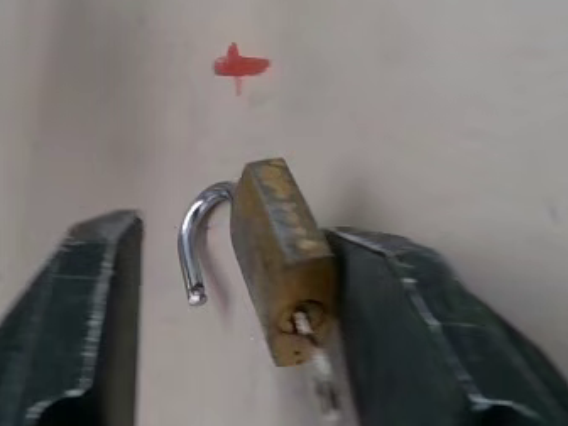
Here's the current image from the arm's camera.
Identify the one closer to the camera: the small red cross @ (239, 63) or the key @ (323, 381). key
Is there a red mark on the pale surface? Yes, there is a red cross-shaped mark on the pale surface.
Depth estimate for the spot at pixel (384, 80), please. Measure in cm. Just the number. 11.7
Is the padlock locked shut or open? The padlock is open, with the free end of its shackle out of the body.
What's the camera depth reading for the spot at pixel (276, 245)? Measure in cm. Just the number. 10.0
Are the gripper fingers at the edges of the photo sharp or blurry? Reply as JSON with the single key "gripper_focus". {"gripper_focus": "blurry"}
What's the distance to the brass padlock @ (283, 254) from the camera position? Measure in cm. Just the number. 9.8
